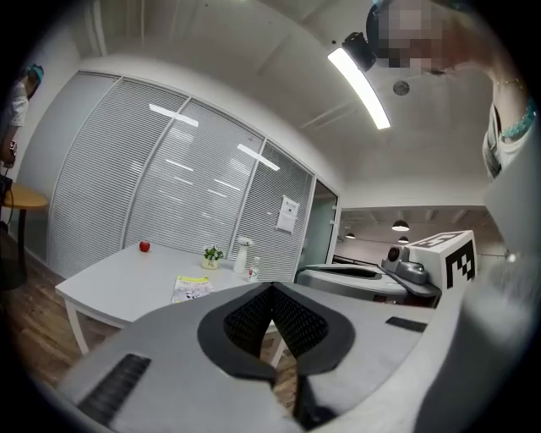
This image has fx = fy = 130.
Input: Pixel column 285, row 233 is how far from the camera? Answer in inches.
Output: 73.7 in
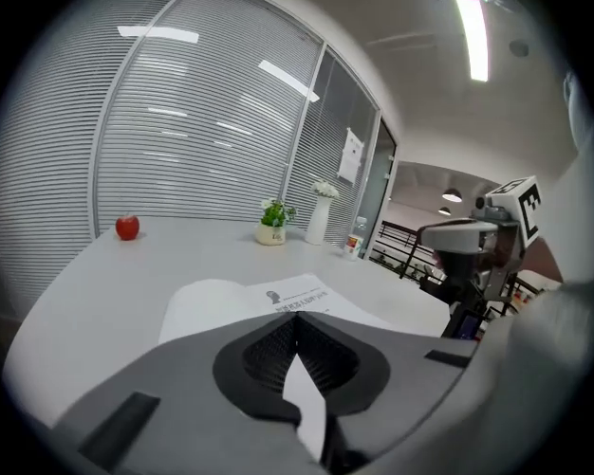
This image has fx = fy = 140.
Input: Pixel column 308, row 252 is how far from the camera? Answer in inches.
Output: 23.0 in
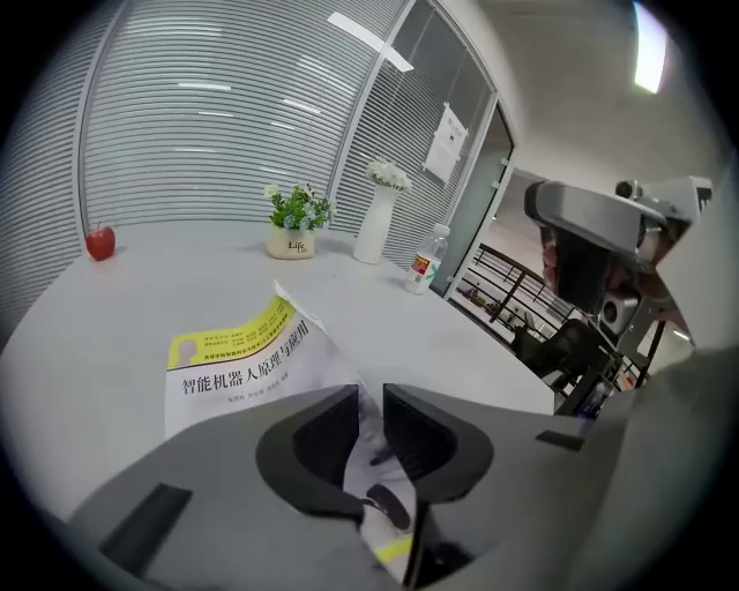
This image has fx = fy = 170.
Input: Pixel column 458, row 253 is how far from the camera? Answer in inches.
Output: 86.2 in
